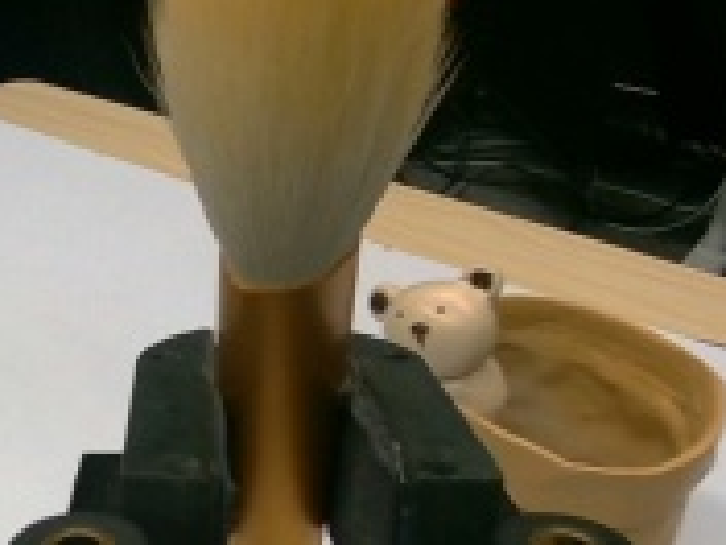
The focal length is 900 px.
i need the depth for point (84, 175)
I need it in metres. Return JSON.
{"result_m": 0.507}
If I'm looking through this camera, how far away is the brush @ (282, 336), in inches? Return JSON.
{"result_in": 3.5}
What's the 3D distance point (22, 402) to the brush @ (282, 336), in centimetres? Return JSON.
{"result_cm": 27.9}
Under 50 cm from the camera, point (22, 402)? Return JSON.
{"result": true}
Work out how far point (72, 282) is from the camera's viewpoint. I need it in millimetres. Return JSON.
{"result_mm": 410}
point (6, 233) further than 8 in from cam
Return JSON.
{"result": true}
